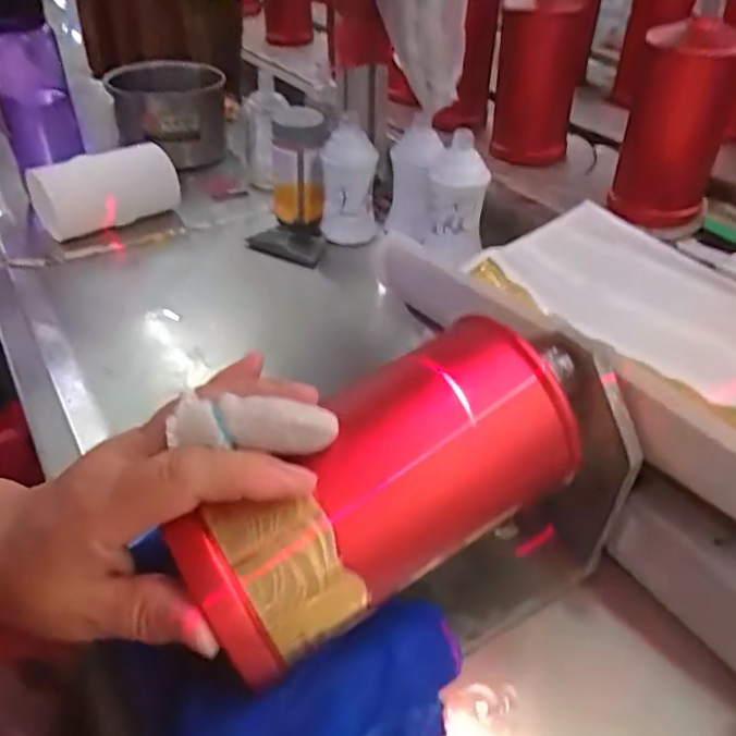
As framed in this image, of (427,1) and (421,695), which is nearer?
(421,695)

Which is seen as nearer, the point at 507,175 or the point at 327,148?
the point at 327,148

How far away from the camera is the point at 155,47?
0.971 meters

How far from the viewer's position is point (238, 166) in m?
0.838

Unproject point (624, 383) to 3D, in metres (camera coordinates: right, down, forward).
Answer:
(0.122, 0.008, 0.306)

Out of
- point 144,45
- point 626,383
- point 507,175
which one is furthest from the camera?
point 144,45

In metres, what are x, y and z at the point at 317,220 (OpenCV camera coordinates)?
(-0.052, -0.153, 0.667)

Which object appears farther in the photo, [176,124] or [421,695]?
[176,124]

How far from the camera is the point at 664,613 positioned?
0.335 metres

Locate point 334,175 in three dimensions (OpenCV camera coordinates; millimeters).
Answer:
(-32, -185, 619)

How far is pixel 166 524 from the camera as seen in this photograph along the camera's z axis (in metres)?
0.231

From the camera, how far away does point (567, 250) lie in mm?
518

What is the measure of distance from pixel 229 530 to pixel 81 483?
5.5 cm

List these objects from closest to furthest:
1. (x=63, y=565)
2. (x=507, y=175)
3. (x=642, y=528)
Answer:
(x=63, y=565)
(x=642, y=528)
(x=507, y=175)

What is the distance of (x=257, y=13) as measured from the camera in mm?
1301

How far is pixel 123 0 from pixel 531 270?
0.831 metres

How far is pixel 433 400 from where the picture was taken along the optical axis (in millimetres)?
258

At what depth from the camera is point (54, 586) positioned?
231 mm

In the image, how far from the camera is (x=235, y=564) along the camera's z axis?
22.7 centimetres

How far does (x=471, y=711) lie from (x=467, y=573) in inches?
2.57

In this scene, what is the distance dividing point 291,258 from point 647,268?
1.053ft

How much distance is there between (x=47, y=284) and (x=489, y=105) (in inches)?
24.69

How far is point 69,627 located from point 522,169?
0.658 m
